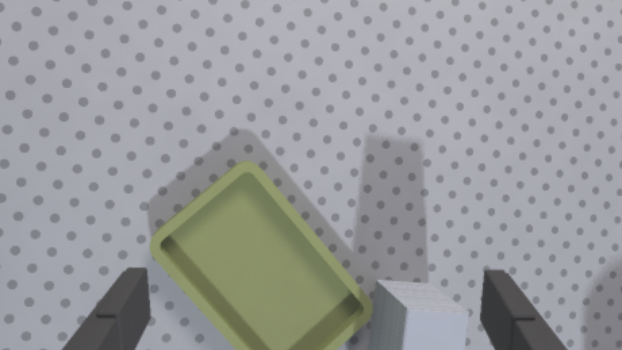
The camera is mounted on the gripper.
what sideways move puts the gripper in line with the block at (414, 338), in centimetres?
right: 5.7
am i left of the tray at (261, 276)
no
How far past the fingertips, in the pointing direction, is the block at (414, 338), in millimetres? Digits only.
117
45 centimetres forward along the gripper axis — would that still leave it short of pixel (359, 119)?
no
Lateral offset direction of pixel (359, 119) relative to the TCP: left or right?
right
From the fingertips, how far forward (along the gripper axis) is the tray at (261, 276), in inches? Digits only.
6.3
